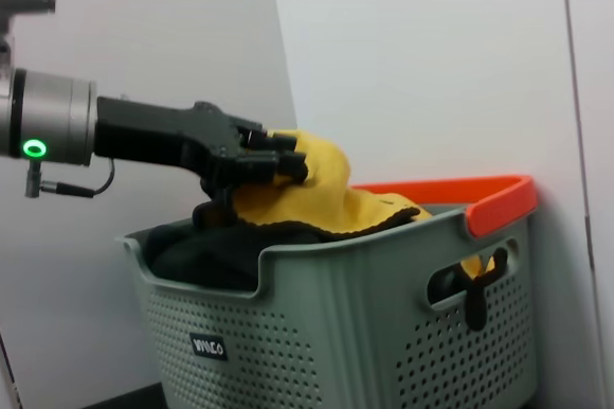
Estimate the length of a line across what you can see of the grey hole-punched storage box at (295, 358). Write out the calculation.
Actual size ≈ 35.1 cm
Opposite edges: (160, 369), (534, 340)
Size in pixels = sqrt((534 - 160)^2 + (369 - 340)^2) = 375 px
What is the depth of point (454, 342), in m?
0.473
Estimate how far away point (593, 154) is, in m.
0.515
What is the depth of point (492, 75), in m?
0.574
